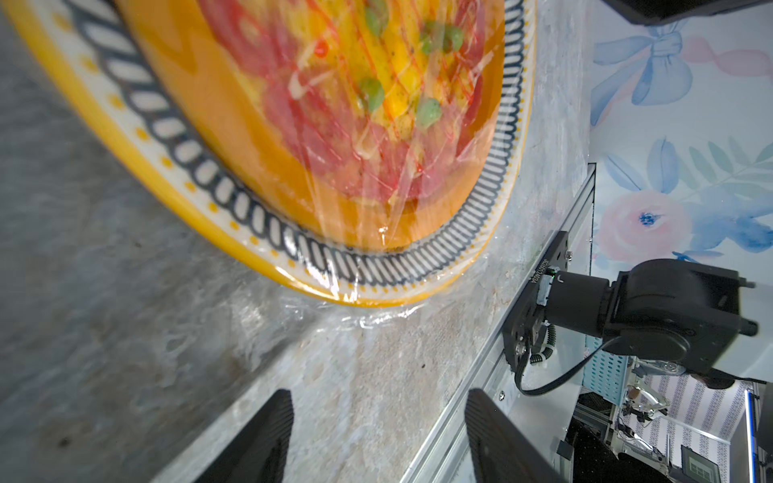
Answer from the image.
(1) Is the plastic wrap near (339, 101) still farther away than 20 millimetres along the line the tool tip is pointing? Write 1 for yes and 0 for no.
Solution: 1
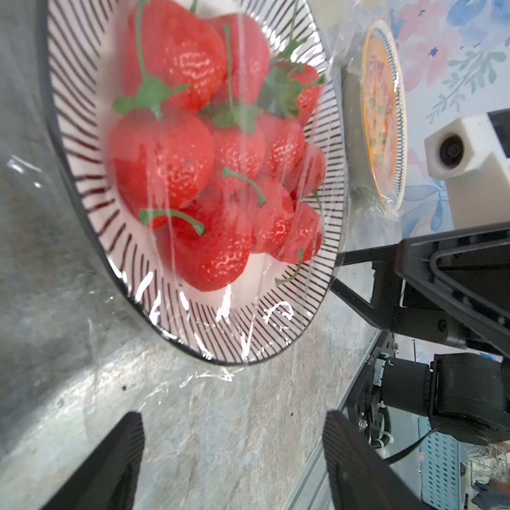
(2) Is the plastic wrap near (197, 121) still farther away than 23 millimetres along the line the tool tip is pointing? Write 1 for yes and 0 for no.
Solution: 1
